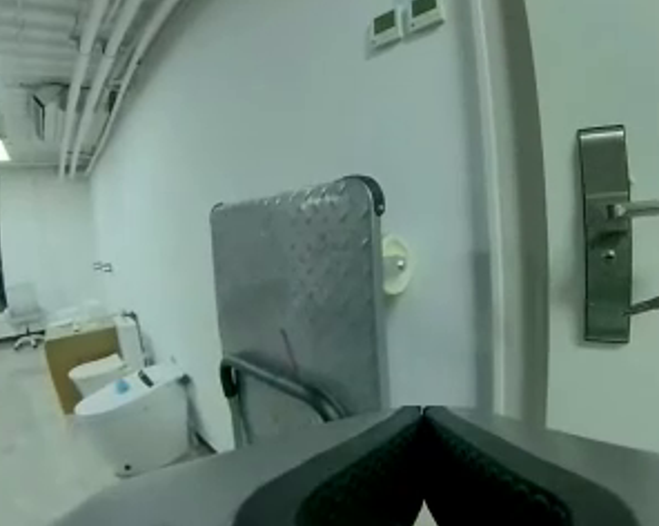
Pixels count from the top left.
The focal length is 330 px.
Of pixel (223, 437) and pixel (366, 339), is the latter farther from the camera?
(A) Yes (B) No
(B) No
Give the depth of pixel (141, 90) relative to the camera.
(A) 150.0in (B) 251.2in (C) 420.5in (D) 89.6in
(D) 89.6in
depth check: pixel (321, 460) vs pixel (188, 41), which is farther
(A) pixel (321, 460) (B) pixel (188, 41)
(B) pixel (188, 41)
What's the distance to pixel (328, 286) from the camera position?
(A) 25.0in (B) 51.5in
(A) 25.0in
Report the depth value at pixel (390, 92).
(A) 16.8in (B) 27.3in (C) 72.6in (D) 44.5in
(B) 27.3in
